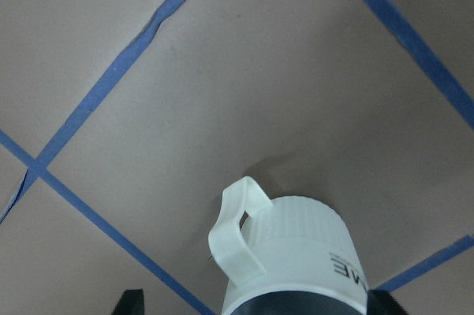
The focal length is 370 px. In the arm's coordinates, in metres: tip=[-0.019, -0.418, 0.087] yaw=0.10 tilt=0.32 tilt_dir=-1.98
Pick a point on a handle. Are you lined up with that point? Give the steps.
Handle: at (237, 234)
Going straight down, the gripper lands at: (254, 281)
Gap right in the image ≈ -0.009 m
Gap up in the image ≈ 0.021 m
Image right, in the arm's axes = (cos(yaw), sin(yaw)) = (cos(0.10), sin(0.10)) = (0.995, 0.100)
Image up, in the arm's axes = (-sin(yaw), cos(yaw)) = (-0.100, 0.995)
Move = gap right × image right + gap up × image up = -0.009 × (0.995, 0.100) + 0.021 × (-0.100, 0.995) = (-0.011, 0.020) m
New position = tip + move = (-0.019, -0.418) + (-0.011, 0.020) = (-0.030, -0.398) m
Distance to move = √((-0.011)² + 0.020²) = 0.023 m
Lined up (within 0.02 m)? 0.023 ≥ 0.02, so no
